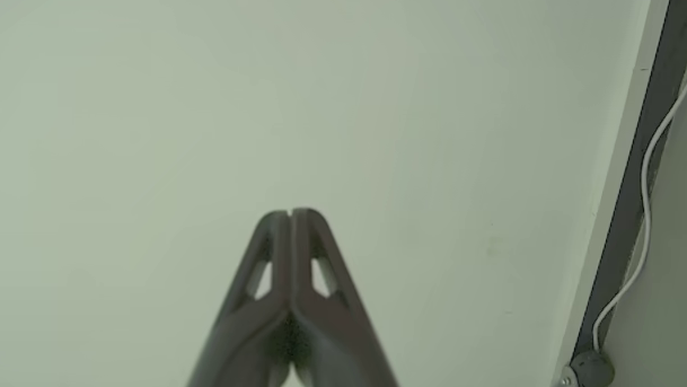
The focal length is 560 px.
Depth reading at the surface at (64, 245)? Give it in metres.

0.679 meters

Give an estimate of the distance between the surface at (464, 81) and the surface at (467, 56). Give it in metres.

0.029 meters

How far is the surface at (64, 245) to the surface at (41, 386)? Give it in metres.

0.264 meters

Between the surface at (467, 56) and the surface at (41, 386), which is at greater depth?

The surface at (41, 386)

